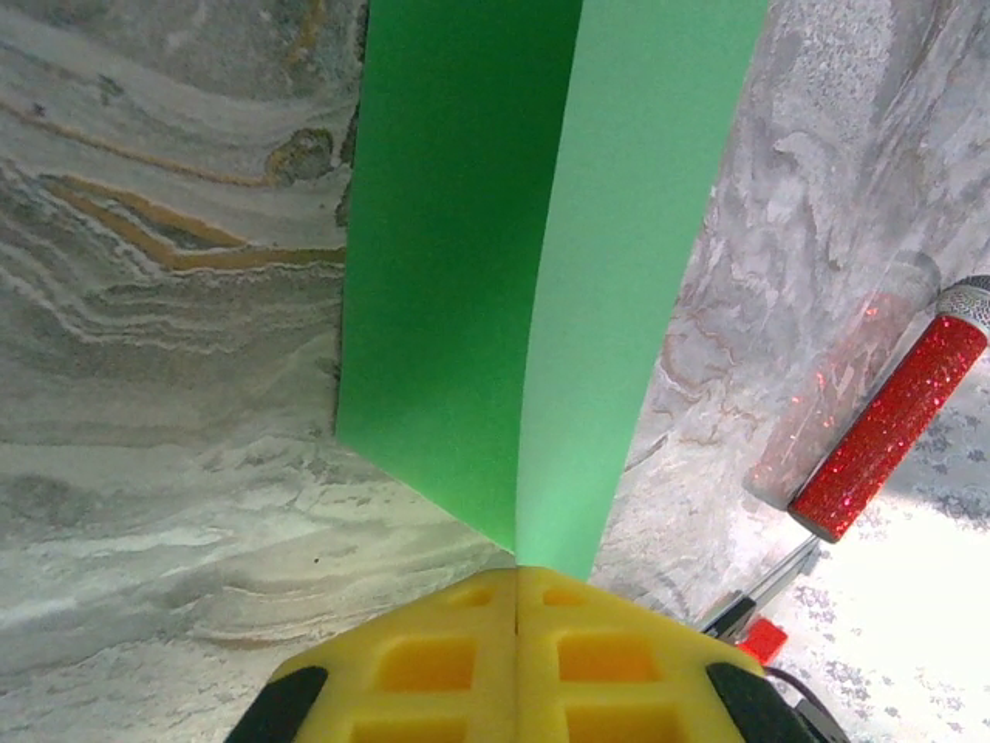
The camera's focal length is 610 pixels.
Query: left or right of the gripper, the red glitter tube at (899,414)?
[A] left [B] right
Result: [B] right
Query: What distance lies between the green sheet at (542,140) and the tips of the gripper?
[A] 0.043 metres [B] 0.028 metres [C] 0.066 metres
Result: [C] 0.066 metres
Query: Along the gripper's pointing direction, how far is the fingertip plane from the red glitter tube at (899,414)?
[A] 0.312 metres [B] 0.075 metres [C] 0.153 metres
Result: [A] 0.312 metres
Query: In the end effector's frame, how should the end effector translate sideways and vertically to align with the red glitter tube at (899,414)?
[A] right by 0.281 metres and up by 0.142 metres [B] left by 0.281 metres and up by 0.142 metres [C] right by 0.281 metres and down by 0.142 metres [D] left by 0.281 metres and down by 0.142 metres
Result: [C] right by 0.281 metres and down by 0.142 metres
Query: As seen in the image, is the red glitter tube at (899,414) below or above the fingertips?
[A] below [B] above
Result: [B] above
